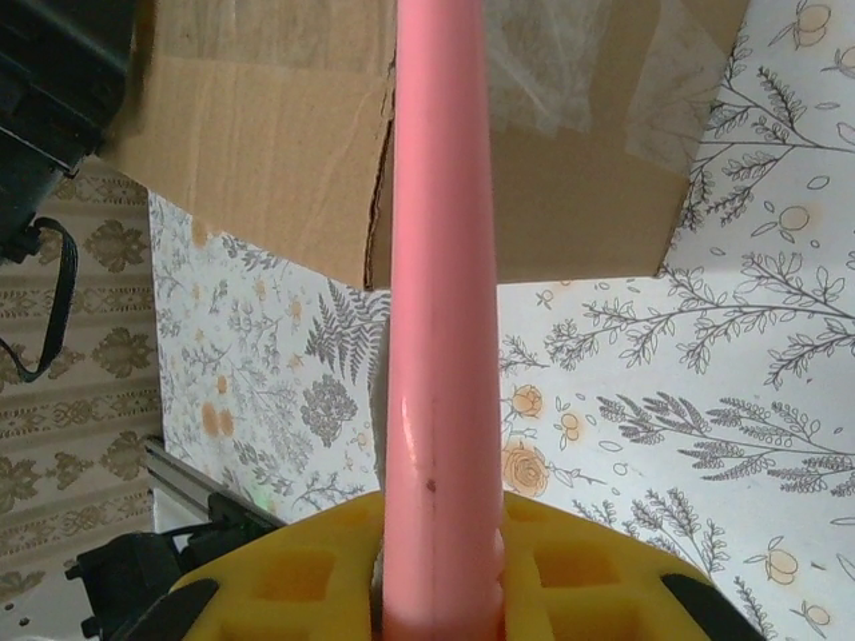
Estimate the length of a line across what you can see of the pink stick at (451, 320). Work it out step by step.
Actual span ≈ 1.3 cm
Endpoints: (393, 320), (496, 320)
Span in the image = 496 - 393 = 103 px
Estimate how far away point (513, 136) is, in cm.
13.8
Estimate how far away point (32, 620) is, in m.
0.354
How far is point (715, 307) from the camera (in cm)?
21.2
